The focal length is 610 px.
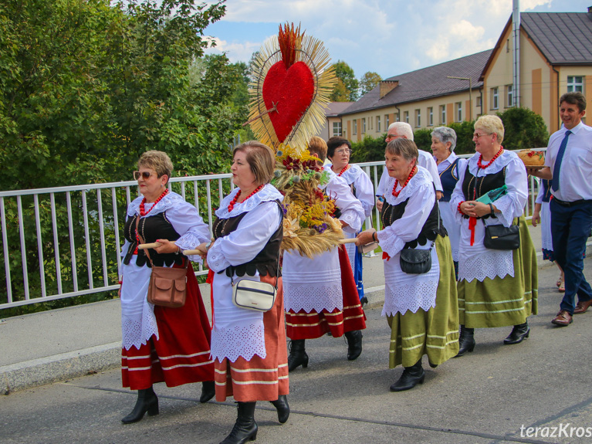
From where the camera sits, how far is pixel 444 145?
21.8 ft

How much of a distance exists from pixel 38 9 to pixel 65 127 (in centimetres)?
235

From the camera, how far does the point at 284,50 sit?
16.4ft

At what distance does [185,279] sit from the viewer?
4279 mm

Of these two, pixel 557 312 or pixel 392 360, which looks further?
pixel 557 312

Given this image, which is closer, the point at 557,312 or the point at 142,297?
the point at 142,297

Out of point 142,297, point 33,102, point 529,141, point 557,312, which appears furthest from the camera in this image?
point 529,141

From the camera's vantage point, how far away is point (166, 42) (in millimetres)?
10205

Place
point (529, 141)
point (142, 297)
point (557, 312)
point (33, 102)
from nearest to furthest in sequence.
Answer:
1. point (142, 297)
2. point (557, 312)
3. point (33, 102)
4. point (529, 141)

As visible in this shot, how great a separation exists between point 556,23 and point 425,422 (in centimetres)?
5418

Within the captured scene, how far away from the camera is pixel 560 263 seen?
6317 mm

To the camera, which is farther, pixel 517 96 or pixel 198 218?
pixel 517 96

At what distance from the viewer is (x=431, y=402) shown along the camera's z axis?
4.25 m

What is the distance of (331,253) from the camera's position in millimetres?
5247

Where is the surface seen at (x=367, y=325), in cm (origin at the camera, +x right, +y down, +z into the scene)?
(77, 113, 666)

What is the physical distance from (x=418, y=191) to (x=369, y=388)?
1546 mm

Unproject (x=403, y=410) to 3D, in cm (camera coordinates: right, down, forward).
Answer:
(73, 128, 414)

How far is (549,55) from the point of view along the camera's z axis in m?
47.1

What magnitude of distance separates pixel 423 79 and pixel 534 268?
68.9 m

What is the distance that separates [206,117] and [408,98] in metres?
61.7

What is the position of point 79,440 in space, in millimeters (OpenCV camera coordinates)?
(-1388, 1403, 3940)

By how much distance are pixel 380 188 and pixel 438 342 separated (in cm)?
227

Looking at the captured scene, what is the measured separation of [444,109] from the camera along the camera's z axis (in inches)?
2480
